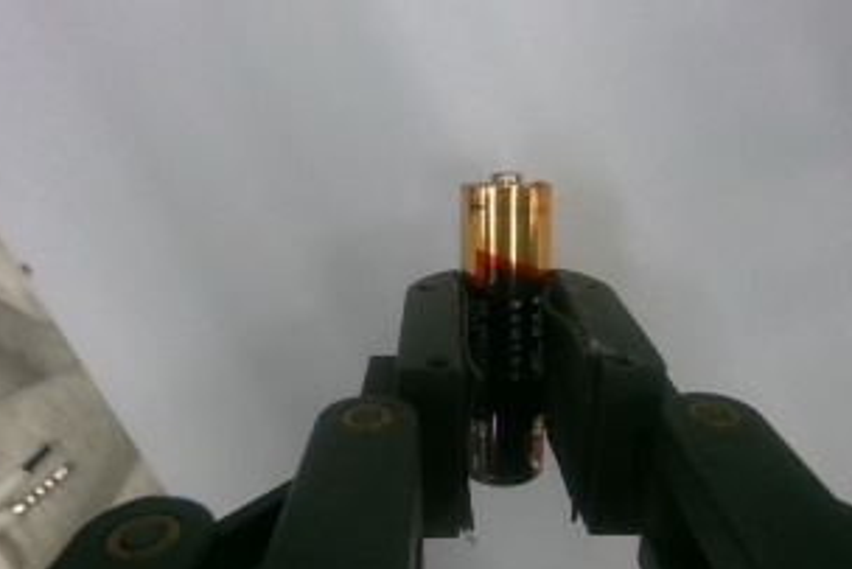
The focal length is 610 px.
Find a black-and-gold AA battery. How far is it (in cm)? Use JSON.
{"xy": [505, 203], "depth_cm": 8.2}
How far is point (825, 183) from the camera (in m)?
0.11
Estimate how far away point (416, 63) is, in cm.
11.1
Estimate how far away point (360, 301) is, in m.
0.12
